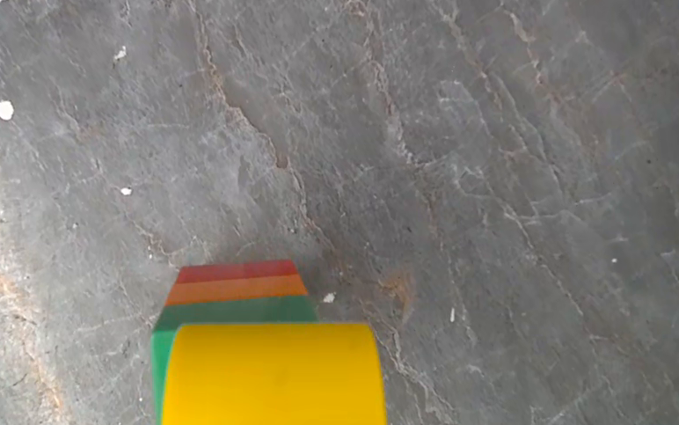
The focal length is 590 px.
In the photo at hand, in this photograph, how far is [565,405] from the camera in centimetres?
26.8

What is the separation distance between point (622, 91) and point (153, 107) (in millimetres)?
190

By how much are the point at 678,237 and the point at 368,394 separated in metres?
0.228

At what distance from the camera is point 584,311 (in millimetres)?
264

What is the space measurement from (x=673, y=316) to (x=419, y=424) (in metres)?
0.117

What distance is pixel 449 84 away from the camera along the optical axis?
0.244 meters

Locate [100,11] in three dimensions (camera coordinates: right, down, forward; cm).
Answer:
(-9.3, -7.2, 21.8)

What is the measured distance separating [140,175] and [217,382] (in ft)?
0.526

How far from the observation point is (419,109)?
243 millimetres

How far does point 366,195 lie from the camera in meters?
0.243

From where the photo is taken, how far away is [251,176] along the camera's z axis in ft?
0.770

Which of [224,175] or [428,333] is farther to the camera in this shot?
[428,333]

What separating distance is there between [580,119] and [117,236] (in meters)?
0.193

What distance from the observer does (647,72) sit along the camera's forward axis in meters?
0.257

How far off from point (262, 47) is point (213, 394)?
170 mm

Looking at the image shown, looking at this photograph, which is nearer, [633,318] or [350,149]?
[350,149]

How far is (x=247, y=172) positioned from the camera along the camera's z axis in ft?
0.768

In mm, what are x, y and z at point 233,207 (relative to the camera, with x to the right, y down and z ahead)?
(-44, -2, 235)

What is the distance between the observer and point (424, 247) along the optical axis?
250mm

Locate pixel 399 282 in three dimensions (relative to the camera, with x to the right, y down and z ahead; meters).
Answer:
(0.023, 0.027, 0.250)
